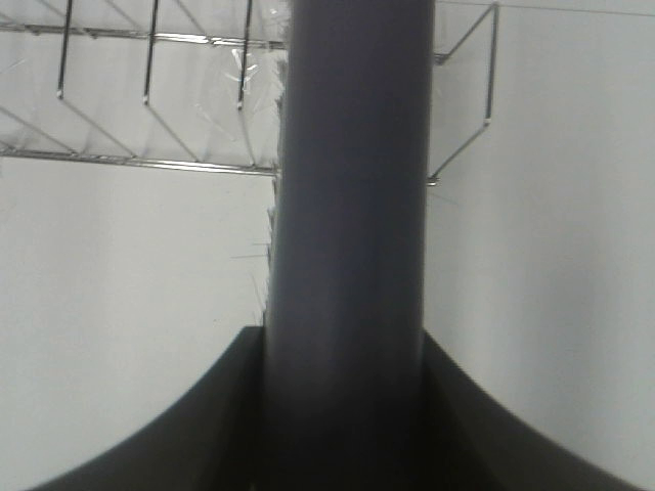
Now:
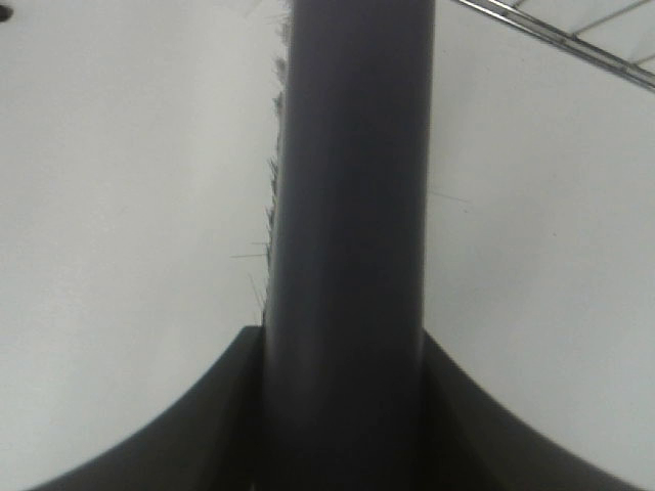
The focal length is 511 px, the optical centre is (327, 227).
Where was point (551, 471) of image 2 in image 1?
on the gripper
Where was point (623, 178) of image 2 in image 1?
hidden
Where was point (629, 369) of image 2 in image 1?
hidden
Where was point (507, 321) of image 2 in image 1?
hidden
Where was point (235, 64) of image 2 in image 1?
out of view
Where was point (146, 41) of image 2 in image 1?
out of view
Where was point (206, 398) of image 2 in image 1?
on the gripper
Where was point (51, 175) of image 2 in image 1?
out of view
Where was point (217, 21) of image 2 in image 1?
out of view
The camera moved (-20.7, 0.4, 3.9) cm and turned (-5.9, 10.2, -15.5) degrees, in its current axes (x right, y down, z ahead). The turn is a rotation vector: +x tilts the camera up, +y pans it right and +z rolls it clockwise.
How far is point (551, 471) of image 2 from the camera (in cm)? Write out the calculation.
In image 1: it moves with the camera, so can't triangulate
Depth by eye ≈ 6.4 cm
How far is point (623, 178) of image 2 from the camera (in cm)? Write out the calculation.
In image 1: hidden, so can't triangulate
Depth by eye ≈ 28.0 cm
